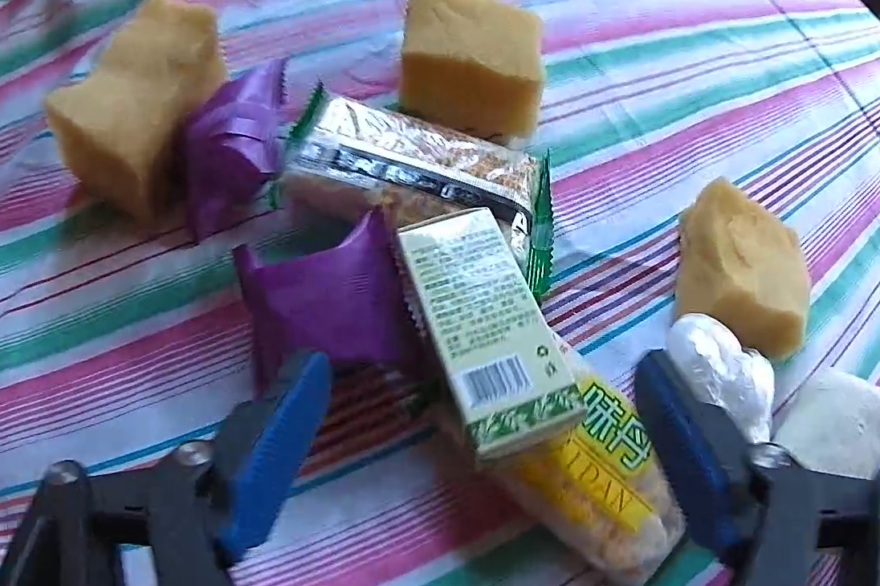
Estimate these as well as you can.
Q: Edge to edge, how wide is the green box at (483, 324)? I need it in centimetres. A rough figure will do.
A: To grasp the green box at (483, 324), the gripper must open about 3 cm.
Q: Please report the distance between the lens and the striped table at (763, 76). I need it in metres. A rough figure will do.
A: The z-distance from the camera to the striped table at (763, 76) is 0.29 m.
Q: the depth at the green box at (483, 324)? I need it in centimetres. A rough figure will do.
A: The range from the camera to the green box at (483, 324) is 13 cm.
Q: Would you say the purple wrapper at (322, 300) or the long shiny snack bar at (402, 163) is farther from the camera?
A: Between the purple wrapper at (322, 300) and the long shiny snack bar at (402, 163), the one lying at greater depth is the long shiny snack bar.
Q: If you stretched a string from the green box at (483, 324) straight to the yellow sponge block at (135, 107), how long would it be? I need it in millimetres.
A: The distance of the green box at (483, 324) from the yellow sponge block at (135, 107) is about 140 mm.
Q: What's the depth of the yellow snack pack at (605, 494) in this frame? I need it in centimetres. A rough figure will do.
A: The estimated depth of the yellow snack pack at (605, 494) from the camera is 13 cm.
